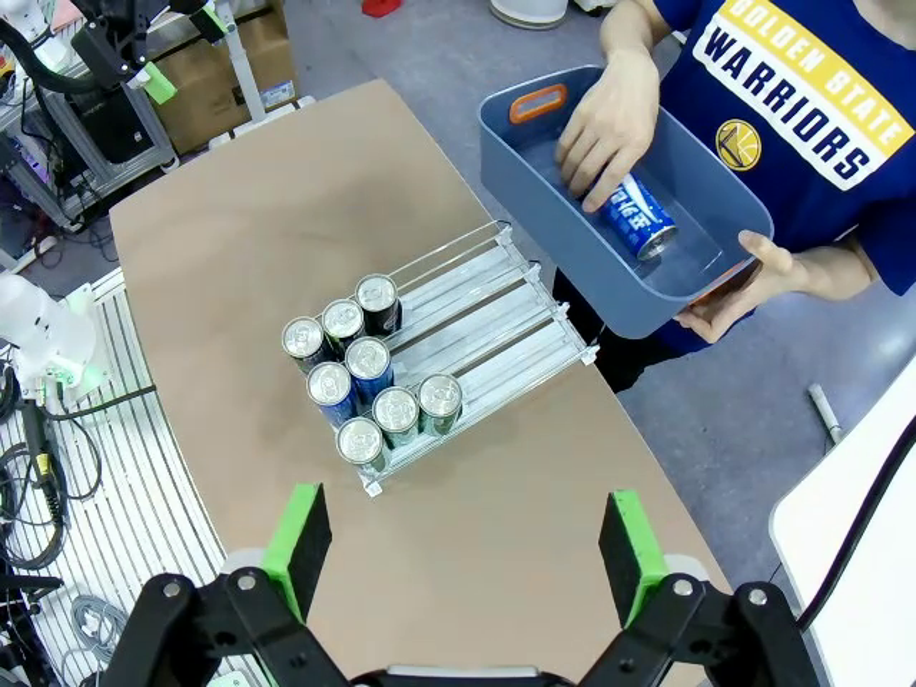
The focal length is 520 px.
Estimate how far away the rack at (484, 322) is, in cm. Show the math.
True size ≈ 26.1 cm
Opposite edges: (391, 273), (481, 419)
Size in the image = √((481 - 391)² + (419 - 273)²) = 172 px
Depth = focal length × true size / size in the image = 520 × 26.1 / 172 = 78.9 cm
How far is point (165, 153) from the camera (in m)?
1.71
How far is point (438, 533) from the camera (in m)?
0.66
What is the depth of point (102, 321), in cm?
85.9
